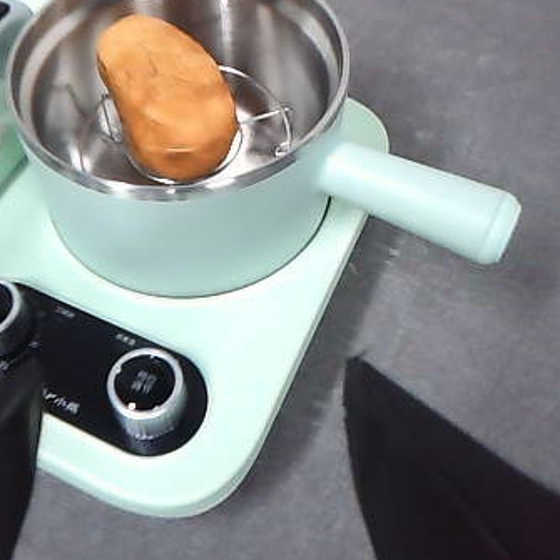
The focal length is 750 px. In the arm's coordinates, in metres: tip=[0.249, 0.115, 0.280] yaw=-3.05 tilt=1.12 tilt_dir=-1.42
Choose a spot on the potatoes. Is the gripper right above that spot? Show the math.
Potatoes: pixel (166, 96)
Spot straight below the gripper: below the picture
Error right in the picture ≈ -0.024 m
Error up in the picture ≈ 0.202 m
Picture right, in the arm's axes = (cos(yaw), sin(yaw)) = (cos(-3.05), sin(-3.05)) = (-0.996, -0.091)
Picture up, in the arm's axes = (-sin(yaw), cos(yaw)) = (0.091, -0.996)
Move = error right · picture right + error up · picture up = -0.024 · (-0.996, -0.091) + 0.202 · (0.091, -0.996) = (0.042, -0.199) m
Target = tip + move = (0.249, 0.115) + (0.042, -0.199) = (0.291, -0.084) m
Distance to move = √(0.042² + (-0.199)²) = 0.203 m
Lined up (within 0.02 m)? 0.203 ≥ 0.02, so no
